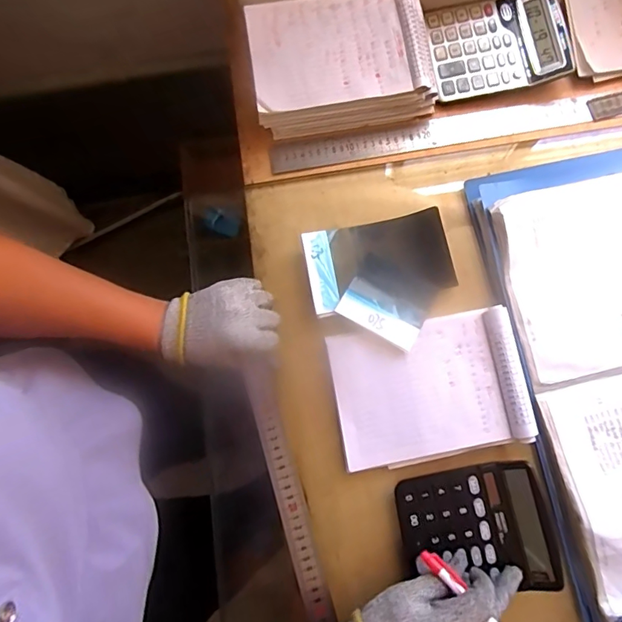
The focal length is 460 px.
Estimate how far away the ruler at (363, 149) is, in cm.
57.6
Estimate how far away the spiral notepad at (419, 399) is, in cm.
48.7
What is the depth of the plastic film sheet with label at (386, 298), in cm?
51.4
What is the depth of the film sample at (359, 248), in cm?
52.2
